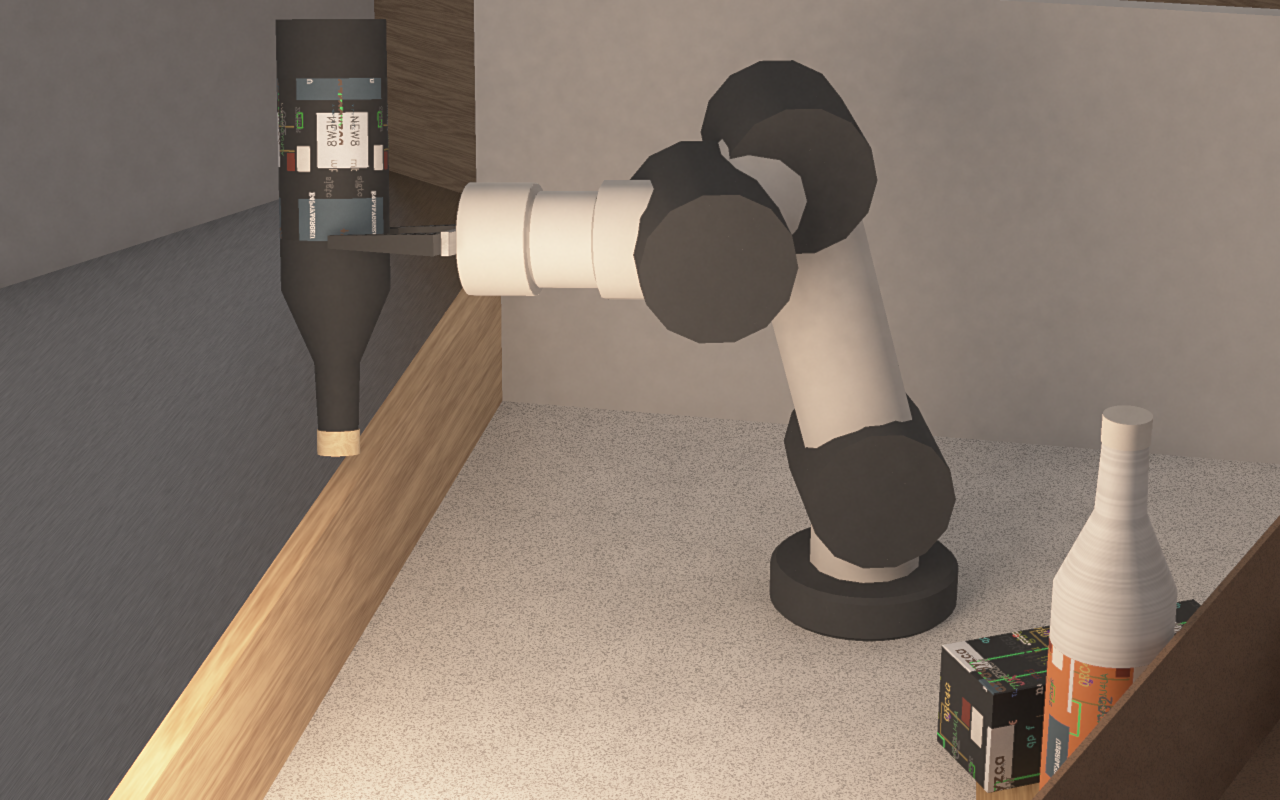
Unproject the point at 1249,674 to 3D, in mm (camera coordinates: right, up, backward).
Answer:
(401, -181, -2018)

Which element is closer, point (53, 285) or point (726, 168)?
point (726, 168)

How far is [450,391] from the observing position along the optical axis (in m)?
2.44

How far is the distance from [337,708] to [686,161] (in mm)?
449

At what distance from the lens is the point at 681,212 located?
200.3 centimetres

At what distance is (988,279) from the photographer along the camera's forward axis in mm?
2505

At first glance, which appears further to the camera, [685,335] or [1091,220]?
[1091,220]

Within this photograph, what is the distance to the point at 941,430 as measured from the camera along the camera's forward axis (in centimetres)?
256.3

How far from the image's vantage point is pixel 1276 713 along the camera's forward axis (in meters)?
2.10

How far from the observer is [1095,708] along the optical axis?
1.88 meters

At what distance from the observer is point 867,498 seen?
2.19 m

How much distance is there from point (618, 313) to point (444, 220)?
3.21 meters

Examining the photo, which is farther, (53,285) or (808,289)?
(53,285)

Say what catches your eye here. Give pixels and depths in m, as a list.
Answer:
- bottle (1107, 595): 1.852 m

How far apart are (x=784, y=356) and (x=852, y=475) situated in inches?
3.84

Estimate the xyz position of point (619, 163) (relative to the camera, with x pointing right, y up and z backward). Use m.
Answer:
(-0.017, 0.195, -2.527)

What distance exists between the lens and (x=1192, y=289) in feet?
8.12

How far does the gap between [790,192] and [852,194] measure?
47mm
